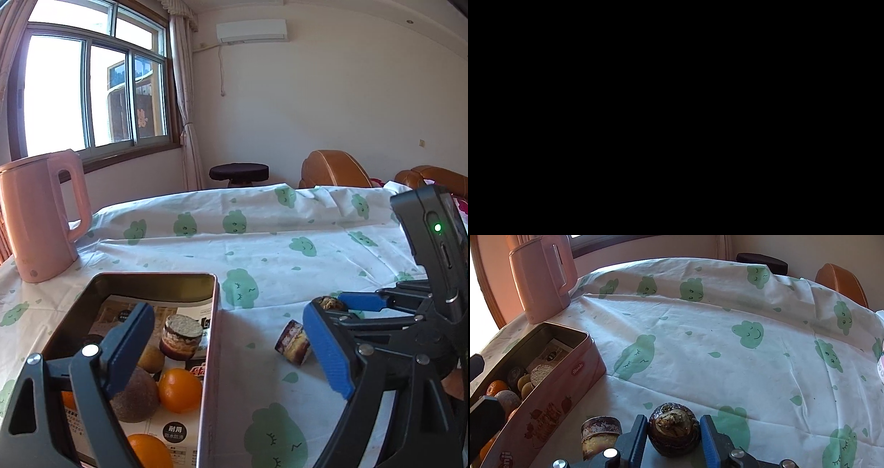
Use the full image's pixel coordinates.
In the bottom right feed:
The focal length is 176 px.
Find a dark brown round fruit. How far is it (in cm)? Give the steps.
Position in the image: (674, 429)
Opposite edges: (651, 443), (695, 416)
Apparent size = sqrt((695 - 651)^2 + (443 - 416)^2) = 52 px
Actual size ≈ 3.5 cm
Depth = focal length * actual size / apparent size = 176 * 3.5 / 52 = 11.8 cm
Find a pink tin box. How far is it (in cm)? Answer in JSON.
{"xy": [556, 406], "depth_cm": 13.6}
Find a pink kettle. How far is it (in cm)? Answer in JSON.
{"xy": [542, 275], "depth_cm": 26.6}
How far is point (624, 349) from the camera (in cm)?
20.6
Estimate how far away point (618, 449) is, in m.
0.081
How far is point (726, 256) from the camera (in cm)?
170.5
